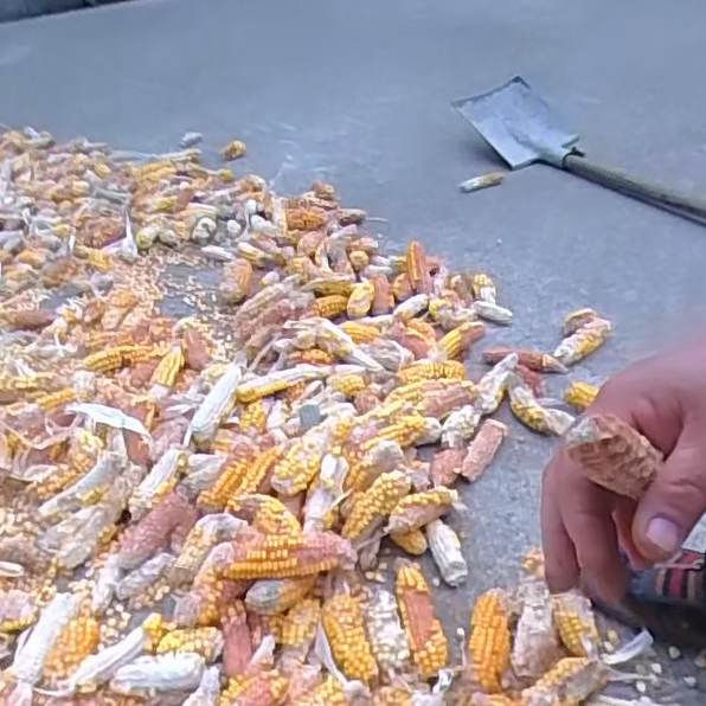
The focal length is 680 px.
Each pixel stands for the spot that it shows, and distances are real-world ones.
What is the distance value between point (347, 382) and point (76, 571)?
0.406 meters

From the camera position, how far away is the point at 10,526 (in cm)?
80.7

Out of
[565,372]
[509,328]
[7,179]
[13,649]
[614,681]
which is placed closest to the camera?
[614,681]

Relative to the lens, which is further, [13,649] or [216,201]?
[216,201]

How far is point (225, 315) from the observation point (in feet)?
3.838

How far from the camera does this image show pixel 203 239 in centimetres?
144.0

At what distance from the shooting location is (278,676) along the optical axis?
0.560m

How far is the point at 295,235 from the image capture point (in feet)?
4.469

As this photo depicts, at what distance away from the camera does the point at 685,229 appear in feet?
4.383

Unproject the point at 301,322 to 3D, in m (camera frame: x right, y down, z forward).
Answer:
(-0.078, -0.046, 1.030)

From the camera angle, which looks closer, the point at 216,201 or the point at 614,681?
the point at 614,681

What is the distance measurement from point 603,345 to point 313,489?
517 mm

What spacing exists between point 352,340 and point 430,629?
47.4cm

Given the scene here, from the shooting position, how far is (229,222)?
1.493 meters

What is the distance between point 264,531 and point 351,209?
97.3 cm

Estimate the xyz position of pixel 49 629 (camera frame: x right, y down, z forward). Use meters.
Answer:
(-0.289, 0.263, 0.648)

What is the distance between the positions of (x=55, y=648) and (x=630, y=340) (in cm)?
86.4

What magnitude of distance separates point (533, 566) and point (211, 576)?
307mm

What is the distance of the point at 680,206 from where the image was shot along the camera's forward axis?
142.6 cm

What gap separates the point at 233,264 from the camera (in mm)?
1311

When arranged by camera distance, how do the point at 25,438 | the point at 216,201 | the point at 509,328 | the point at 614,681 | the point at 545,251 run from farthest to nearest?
the point at 216,201 → the point at 545,251 → the point at 509,328 → the point at 25,438 → the point at 614,681

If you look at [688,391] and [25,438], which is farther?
[25,438]

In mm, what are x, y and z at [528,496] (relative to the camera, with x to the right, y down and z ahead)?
(201, 164, 777)
